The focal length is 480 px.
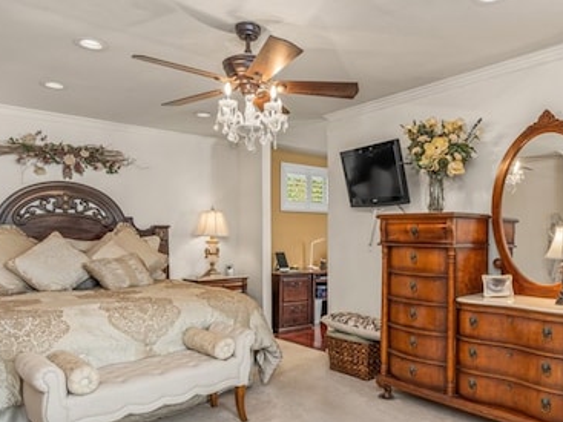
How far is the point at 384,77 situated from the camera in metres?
3.73

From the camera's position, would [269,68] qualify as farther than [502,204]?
No

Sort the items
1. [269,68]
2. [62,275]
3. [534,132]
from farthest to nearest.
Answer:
[62,275] > [534,132] > [269,68]

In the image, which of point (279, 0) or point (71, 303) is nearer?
point (279, 0)

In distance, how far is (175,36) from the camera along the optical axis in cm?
313

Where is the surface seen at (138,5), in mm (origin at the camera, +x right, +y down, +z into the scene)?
(-741, -1090, 2763)

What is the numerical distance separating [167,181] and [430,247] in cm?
361

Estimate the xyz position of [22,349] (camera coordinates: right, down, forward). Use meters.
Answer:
(-1.47, 0.80, 2.94)

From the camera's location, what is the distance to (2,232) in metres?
4.67

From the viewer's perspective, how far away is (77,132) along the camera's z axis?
17.8 feet

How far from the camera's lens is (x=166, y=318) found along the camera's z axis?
136 inches

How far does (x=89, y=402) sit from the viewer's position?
8.57ft

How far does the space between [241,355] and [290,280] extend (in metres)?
2.82

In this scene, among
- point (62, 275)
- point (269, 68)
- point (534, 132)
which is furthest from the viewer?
point (62, 275)

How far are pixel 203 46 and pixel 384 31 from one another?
1.18 meters

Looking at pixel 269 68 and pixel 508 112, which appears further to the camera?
pixel 508 112

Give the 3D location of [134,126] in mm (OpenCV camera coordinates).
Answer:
(-1608, -928, 5706)

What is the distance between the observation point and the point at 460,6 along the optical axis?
2.56 metres

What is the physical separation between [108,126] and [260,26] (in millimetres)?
3181

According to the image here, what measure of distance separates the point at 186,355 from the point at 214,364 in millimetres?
269

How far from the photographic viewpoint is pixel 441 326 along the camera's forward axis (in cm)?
314

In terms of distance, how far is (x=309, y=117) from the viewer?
5.05 metres

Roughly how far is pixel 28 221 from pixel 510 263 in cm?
446
